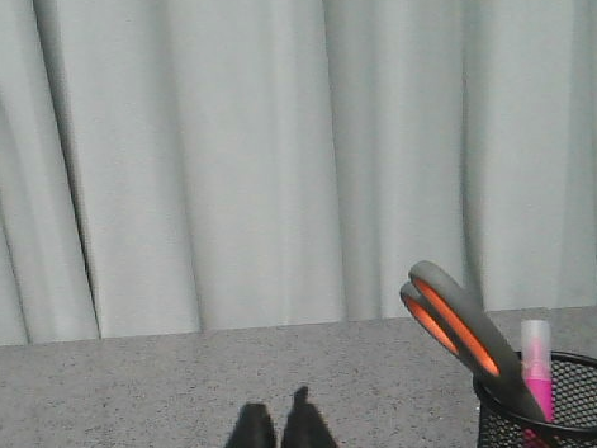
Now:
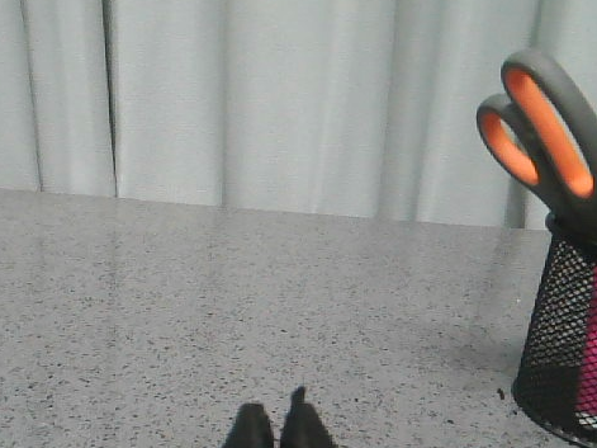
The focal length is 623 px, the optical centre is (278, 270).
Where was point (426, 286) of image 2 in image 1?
[393, 403]
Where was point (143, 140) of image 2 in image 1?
[119, 283]
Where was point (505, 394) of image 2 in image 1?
out of view
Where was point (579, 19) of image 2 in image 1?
[500, 125]
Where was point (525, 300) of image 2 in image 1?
hidden
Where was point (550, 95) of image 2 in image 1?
[449, 302]
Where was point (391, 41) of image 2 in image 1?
[333, 167]
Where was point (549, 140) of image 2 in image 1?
[457, 330]
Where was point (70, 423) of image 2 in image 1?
out of view
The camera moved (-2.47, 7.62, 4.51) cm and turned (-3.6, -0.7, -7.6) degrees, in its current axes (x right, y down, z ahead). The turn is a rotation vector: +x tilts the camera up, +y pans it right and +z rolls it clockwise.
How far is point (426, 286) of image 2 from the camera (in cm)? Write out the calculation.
Match in image 1: (393, 403)
Lens distortion: small
Corrected for the turn = (393, 403) rotated by (3.6, 0.7, 7.6) degrees = (384, 377)
Shift in y = 377 - 286 = 91 px
Pixels from centre = 377 - 270 = 107 px
Depth = (focal length * move down - pixels from centre * move ahead) / shift = (623 * 7.62 - 107 * 4.51) / 91 = (4747.26 - 482.57) / 91 = 4264.69 / 91 = 46.9 cm
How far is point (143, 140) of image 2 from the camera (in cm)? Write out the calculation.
Match in image 1: (119, 283)
Lens distortion: small
Corrected for the turn = (119, 283) rotated by (3.6, 0.7, 7.6) degrees = (129, 223)
Shift in y = 223 - 140 = 83 px
Pixels from centre = 223 - 270 = -47 px
Depth = (focal length * move down - pixels from centre * move ahead) / shift = (623 * 7.62 - (-47) * 4.51) / 83 = (4747.26 - (-211.97)) / 83 = 4959.23 / 83 = 59.7 cm
